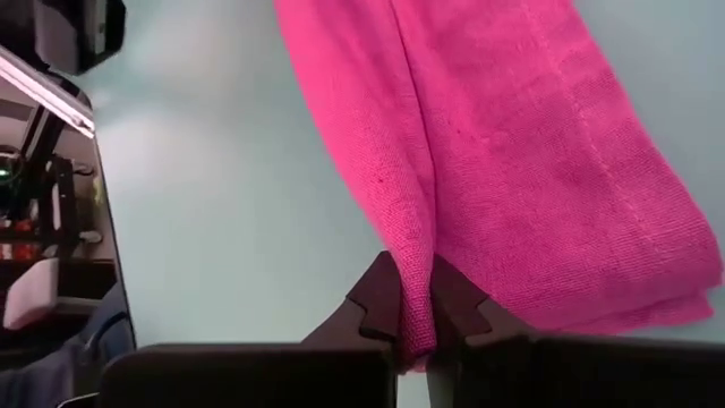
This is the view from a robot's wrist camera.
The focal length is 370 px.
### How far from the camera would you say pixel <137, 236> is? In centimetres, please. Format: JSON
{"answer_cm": 31.1}

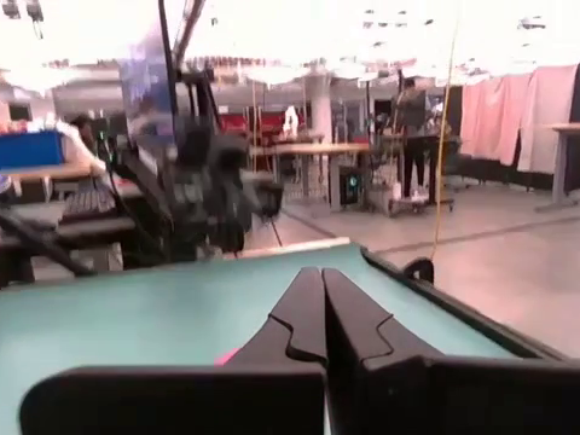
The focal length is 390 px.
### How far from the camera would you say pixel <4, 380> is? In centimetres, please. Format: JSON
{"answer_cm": 43.8}

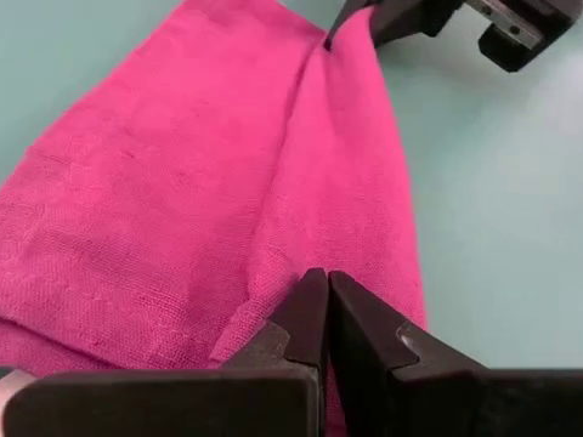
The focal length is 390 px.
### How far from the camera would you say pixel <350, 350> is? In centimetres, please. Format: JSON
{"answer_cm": 7.9}

